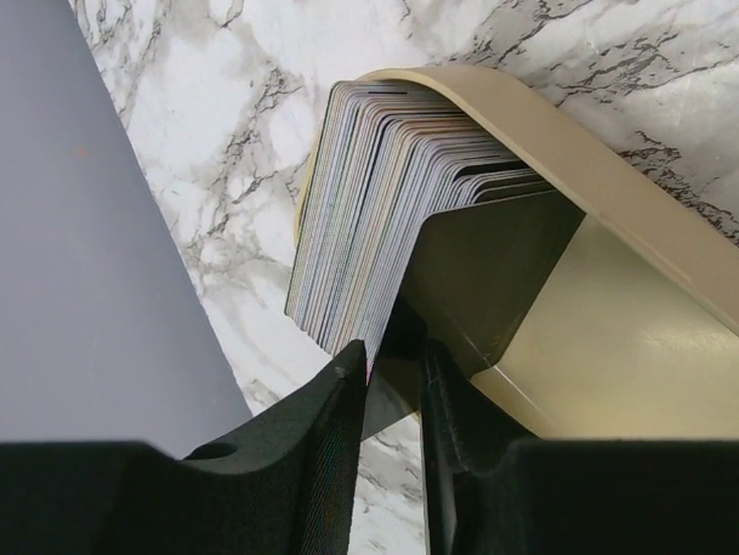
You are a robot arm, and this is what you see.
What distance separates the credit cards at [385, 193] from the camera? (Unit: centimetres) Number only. 13.0
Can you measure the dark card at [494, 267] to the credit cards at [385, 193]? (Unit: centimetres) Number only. 4.1
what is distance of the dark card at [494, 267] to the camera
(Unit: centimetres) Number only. 14.8
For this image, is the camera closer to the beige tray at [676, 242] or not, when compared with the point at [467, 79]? Yes
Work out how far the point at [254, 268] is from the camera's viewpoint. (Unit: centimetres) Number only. 30.0
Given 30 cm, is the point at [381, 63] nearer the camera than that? Yes
